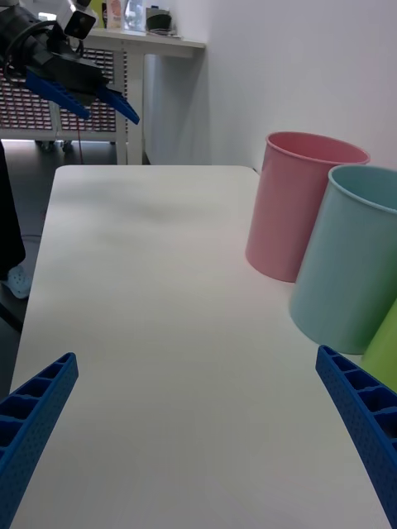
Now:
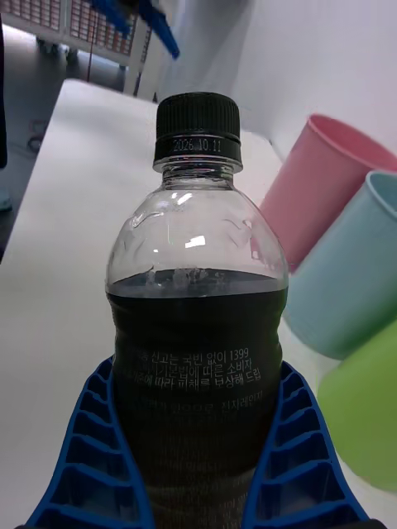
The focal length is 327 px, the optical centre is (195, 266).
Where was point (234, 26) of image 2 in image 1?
[197, 82]
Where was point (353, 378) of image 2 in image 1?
[373, 367]
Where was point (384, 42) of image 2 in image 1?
[323, 57]
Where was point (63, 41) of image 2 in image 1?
[57, 137]
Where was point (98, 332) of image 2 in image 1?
[116, 379]
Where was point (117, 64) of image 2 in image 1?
[107, 142]
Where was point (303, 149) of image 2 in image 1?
[270, 166]
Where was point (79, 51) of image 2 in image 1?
[73, 141]
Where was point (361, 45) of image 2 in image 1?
[305, 65]
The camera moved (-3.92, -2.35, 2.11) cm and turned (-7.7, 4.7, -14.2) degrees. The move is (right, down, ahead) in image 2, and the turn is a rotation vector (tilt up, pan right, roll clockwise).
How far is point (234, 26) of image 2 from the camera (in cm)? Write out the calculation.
In image 1: (197, 82)
Lens distortion: too large to triangulate
Depth by eye ≈ 143.7 cm
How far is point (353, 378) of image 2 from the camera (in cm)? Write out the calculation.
In image 1: (373, 367)
Lens distortion: small
Corrected for the turn = (373, 367) rotated by (7.7, -4.7, 14.2) degrees = (312, 352)
Parallax in x = 312 - 353 = -41 px
Pixels from centre = 312 - 195 = 117 px
Depth = (focal length × move right - pixels from centre × move ahead) / parallax = (327 × (-3.92) - 117 × 2.11) / (-41) = (-1281.84 - 246.87) / (-41) = -1528.71 / (-41) = 37.3 cm
